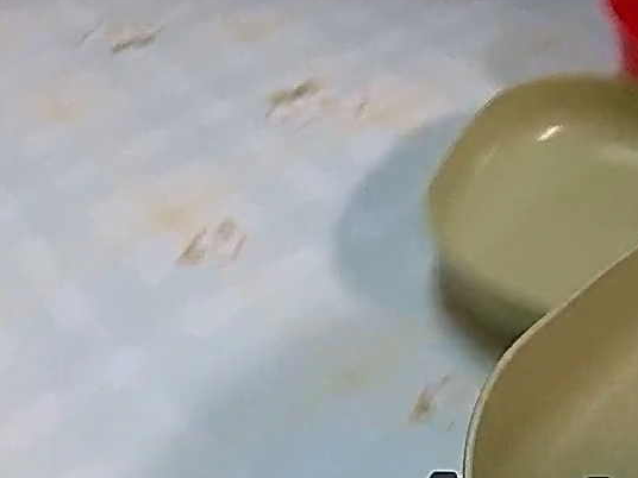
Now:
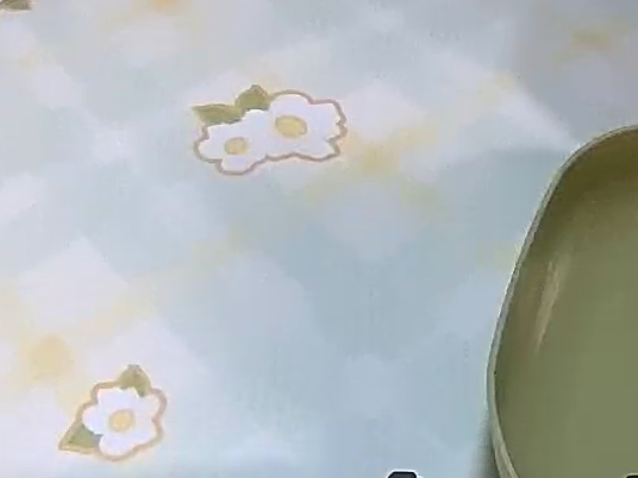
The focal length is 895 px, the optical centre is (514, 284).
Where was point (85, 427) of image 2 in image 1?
[195, 248]
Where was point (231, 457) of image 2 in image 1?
[283, 260]
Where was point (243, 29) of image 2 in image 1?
[300, 48]
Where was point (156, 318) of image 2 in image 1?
[241, 196]
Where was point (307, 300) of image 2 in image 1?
[335, 186]
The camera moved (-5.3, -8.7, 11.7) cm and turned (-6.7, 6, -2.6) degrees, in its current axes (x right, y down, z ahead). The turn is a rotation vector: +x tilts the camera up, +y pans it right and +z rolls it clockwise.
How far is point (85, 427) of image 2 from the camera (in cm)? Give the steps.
Match in image 1: (195, 248)
Lens distortion: too large to triangulate
Estimated depth ≈ 18.1 cm
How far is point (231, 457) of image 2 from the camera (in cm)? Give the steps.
Match in image 1: (283, 260)
Lens distortion: too large to triangulate
Estimated depth ≈ 18.6 cm
